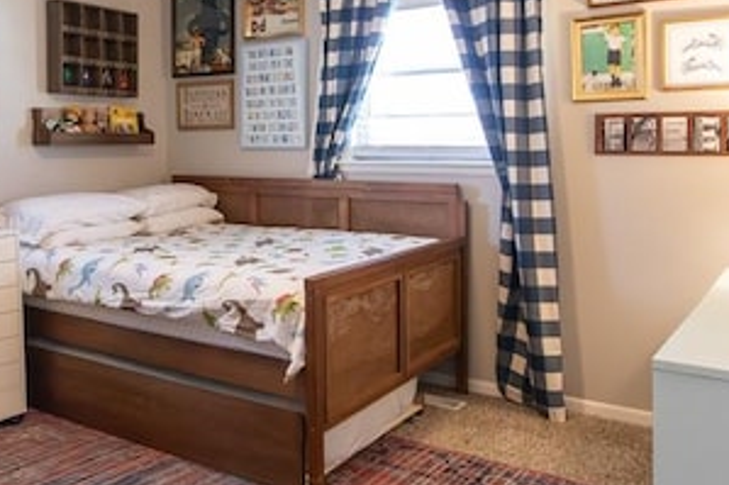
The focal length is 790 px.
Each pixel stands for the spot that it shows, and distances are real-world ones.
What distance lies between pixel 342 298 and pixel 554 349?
1.29 meters

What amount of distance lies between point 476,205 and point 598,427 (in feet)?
3.71

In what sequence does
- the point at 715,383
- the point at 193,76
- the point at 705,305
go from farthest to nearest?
the point at 193,76 → the point at 705,305 → the point at 715,383

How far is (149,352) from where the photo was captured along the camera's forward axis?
3074 millimetres

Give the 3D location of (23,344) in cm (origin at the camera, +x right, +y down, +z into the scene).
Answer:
(-154, 46, 335)

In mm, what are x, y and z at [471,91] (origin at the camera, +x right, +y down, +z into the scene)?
(474, -703, 3824)

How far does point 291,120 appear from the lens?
4.34 metres

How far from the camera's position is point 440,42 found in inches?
159

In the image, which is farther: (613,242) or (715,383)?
(613,242)

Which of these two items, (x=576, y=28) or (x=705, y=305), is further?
(x=576, y=28)

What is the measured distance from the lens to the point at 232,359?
283 cm

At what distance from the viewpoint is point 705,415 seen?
1790 millimetres

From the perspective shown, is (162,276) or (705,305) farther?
(162,276)

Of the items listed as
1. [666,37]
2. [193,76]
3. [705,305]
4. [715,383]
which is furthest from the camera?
[193,76]

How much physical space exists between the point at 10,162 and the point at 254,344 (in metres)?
1.93

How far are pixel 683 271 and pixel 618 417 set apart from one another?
71cm

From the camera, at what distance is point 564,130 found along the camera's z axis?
3760 mm

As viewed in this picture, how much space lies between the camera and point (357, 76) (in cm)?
406

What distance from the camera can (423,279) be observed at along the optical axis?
3483mm

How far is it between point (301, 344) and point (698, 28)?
211 centimetres

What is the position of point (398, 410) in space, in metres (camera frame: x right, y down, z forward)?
(0.13, 0.73, 3.47)

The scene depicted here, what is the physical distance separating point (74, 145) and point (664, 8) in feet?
9.44

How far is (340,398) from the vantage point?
9.18 feet
